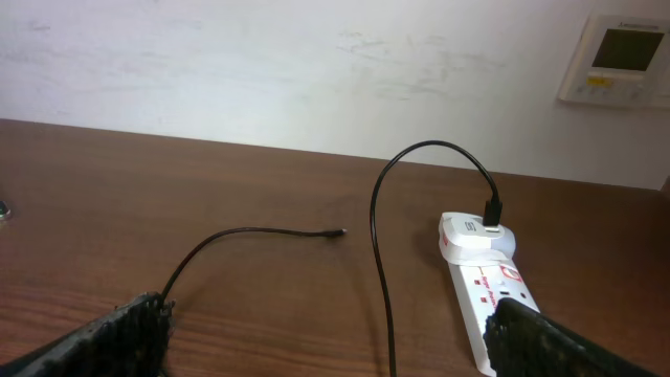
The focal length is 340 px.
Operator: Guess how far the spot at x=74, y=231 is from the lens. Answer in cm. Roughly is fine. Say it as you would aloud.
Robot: Thirty-eight centimetres.
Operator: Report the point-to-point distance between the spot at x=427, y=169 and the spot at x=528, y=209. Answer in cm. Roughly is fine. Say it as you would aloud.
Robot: Seventeen centimetres.
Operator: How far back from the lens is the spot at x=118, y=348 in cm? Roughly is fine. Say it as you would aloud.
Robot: Seven centimetres.
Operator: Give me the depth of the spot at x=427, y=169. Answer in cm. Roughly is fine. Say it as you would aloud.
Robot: Sixty centimetres.
